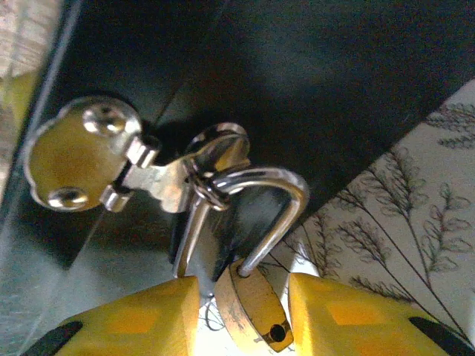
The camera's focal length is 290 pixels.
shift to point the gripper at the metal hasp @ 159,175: Left by 0.7 inches, up by 1.9 inches.
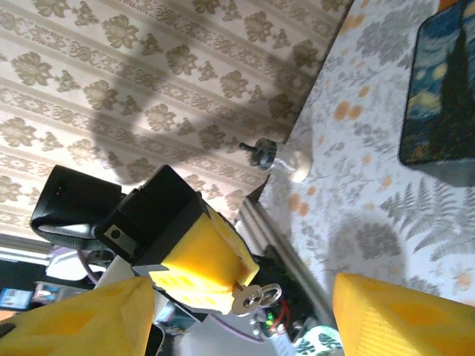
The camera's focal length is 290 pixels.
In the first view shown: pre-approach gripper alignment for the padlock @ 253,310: Right by 0.1 inches, down by 0.4 inches.
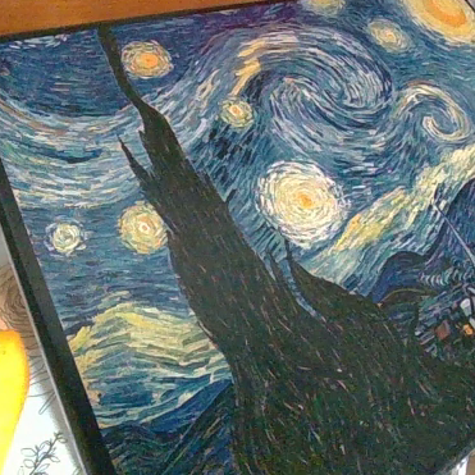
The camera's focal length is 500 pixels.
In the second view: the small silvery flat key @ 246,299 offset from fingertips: Right by 0.1 inches, down by 1.2 inches, forward by 0.9 inches.
